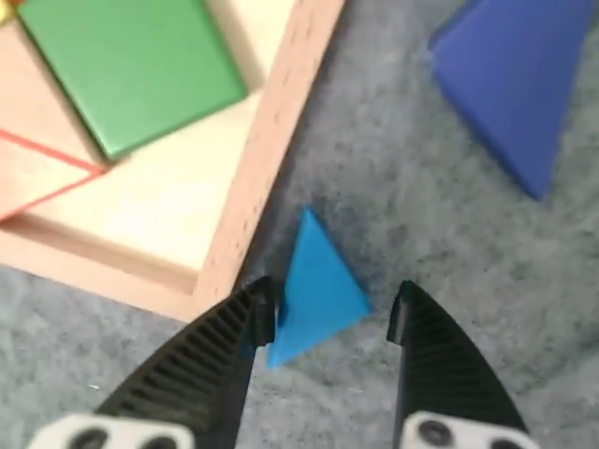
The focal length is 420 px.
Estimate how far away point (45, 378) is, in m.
0.13
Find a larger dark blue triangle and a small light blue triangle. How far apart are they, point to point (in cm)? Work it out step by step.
Larger dark blue triangle: at (520, 74), depth ≈ 9.4 cm
Small light blue triangle: at (317, 293), depth ≈ 11.4 cm
Gap across the image ≈ 6.8 cm
Depth gap = 11.4 - 9.4 = 2.0 cm
Distance = √(gap across the image² + depth gap²) = √(6.8² + 2.0²) = 7.1 cm
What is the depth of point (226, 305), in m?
0.11
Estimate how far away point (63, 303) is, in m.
0.12
